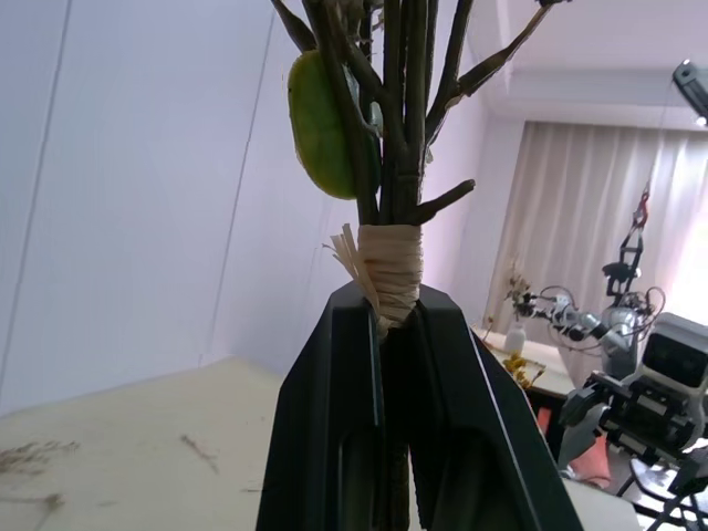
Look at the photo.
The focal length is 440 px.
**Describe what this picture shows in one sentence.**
A black gripper holds a bundle of dark stems tied with a pale, straw-like wrap above a cream-coloured surface, with robotic equipment and a curtained window in the background.

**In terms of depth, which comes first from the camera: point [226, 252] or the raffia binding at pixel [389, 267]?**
raffia binding at pixel [389, 267]

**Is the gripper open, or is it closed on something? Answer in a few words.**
Closed on something

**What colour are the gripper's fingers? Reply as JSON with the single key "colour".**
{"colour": "black"}

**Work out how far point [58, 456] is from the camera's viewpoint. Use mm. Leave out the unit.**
428

